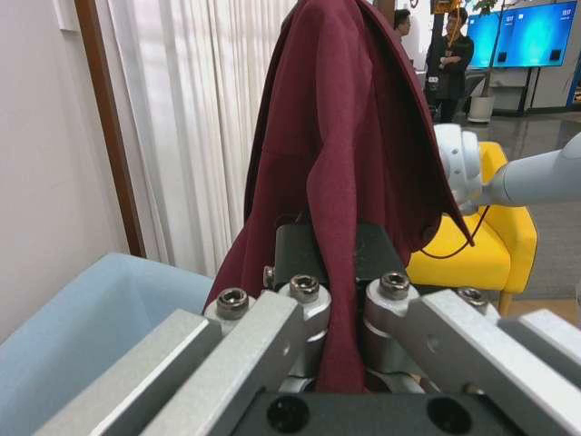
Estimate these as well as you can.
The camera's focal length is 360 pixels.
[request] Depth check: which is nearer the camera, the surface at (x=337, y=141) or the surface at (x=401, y=141)?
[reply] the surface at (x=337, y=141)
[request] distance from camera to the surface at (x=326, y=178)?
[reply] 15.6 cm
[request] In this picture, how far from the camera is the surface at (x=389, y=132)?
[reply] 20.7 cm
